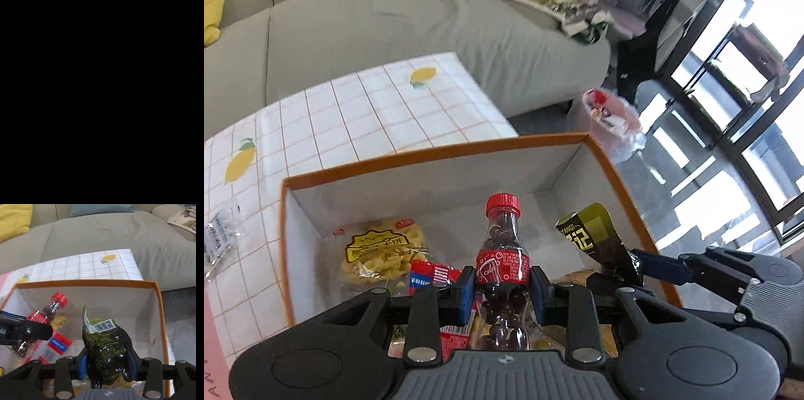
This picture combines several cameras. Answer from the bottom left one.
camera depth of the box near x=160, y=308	21.7 centimetres
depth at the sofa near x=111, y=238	62.8 centimetres
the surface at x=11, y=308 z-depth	28.9 centimetres
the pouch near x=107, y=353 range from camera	12.3 centimetres
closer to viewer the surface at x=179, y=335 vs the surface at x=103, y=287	The surface at x=103, y=287
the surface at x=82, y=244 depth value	62.4 centimetres
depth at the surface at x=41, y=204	96.9 centimetres
